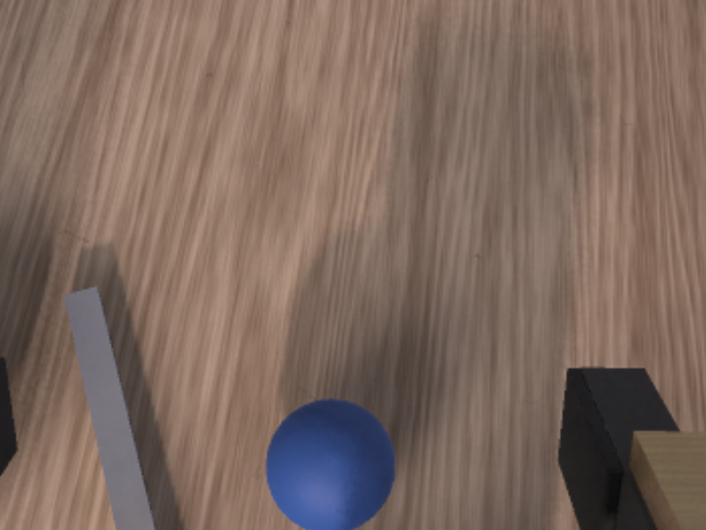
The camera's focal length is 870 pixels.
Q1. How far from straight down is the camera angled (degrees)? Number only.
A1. 21

